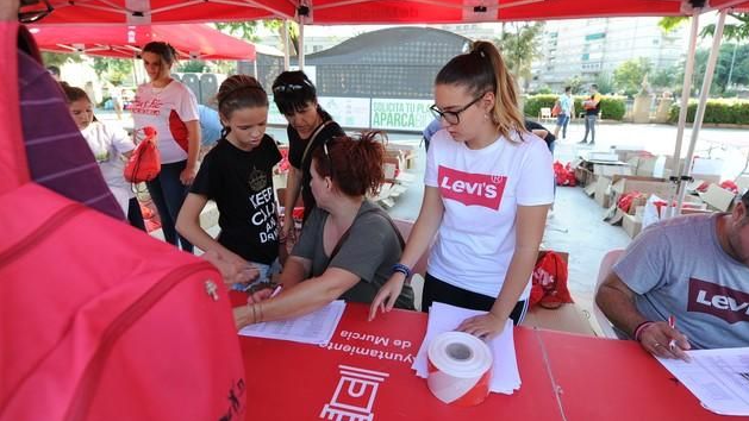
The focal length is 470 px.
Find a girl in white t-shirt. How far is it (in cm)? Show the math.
Pixel: (479, 199)
Endpoints: (469, 332), (488, 44)
Span in pixels = sqrt((488 - 469)^2 + (332 - 44)^2) = 289 px
True span: about 79.8 cm
Distance from the camera = focal length * true span / span in pixels = 470 * 79.8 / 289 = 129.8 cm
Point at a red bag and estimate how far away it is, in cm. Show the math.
Pixel: (144, 159)
Endpoints: (136, 182), (154, 129)
Span in pixels = sqrt((154 - 136)^2 + (182 - 129)^2) = 56 px
True span: about 27.9 cm
Distance from the camera = focal length * true span / span in pixels = 470 * 27.9 / 56 = 234.2 cm
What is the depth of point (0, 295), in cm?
48.7
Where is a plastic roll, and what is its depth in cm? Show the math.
Pixel: (459, 369)
Endpoints: (449, 332), (469, 406)
Span in pixels = sqrt((469 - 449)^2 + (406 - 332)^2) = 77 px
True span: about 15.1 cm
Distance from the camera = focal length * true span / span in pixels = 470 * 15.1 / 77 = 92.2 cm
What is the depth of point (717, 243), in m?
1.291
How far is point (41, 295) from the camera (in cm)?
50.9
